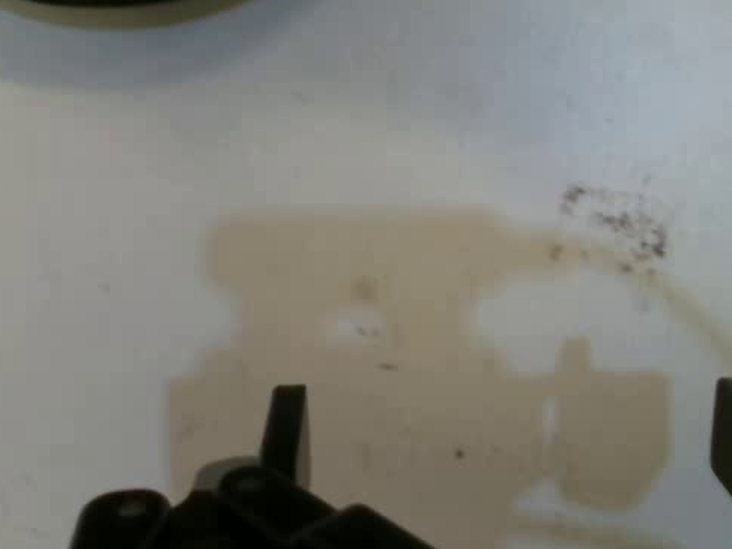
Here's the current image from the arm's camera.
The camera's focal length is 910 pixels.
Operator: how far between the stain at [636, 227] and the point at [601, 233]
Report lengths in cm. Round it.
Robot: They're about 1 centimeter apart.
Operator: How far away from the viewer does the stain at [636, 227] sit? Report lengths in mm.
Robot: 279 millimeters.
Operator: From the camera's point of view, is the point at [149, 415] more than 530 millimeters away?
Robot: no
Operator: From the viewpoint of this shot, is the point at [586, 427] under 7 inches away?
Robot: no
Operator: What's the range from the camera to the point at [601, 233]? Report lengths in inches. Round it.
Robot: Roughly 11 inches.
